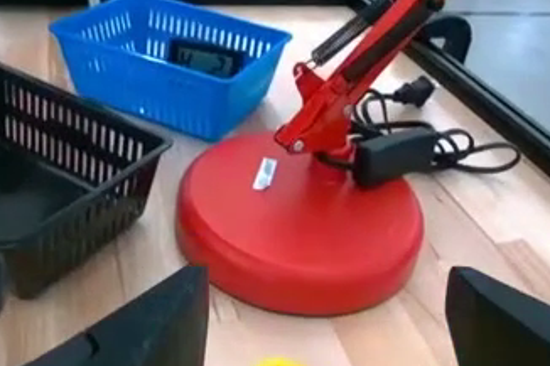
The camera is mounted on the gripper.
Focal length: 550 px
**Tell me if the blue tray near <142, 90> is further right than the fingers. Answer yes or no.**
no

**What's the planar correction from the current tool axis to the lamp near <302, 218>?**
right: 3 millimeters, down: 63 millimeters

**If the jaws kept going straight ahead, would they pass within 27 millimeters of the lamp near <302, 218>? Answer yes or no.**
no

